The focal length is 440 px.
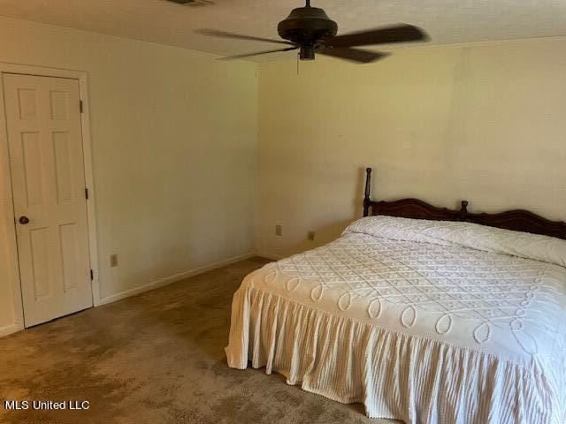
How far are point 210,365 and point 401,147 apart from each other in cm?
275

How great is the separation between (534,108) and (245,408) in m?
3.26

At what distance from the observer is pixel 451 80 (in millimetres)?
4023

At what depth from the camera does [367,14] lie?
2971mm

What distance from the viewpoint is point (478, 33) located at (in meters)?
3.49

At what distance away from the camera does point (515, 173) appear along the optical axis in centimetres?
383

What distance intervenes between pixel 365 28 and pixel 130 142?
234cm

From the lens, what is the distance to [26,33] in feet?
11.0

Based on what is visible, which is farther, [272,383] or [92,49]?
[92,49]

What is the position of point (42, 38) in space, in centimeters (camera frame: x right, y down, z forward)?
(-187, -135, 343)

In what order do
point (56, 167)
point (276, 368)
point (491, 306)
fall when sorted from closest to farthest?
point (491, 306) < point (276, 368) < point (56, 167)

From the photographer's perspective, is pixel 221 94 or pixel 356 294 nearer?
pixel 356 294

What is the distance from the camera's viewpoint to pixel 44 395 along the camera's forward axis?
2688 mm

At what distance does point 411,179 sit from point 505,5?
192cm

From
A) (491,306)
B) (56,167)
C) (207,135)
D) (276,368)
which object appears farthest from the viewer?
(207,135)

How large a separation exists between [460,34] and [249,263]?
3307 mm

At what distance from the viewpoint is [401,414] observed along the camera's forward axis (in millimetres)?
2447

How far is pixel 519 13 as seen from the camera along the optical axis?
9.43ft

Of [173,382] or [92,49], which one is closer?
[173,382]

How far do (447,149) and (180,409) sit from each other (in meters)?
3.16

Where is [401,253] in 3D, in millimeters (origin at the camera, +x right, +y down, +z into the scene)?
(955, 330, 3549)

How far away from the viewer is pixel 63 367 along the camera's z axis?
3008mm

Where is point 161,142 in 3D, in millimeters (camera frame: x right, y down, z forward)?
(-1217, -695, 4426)
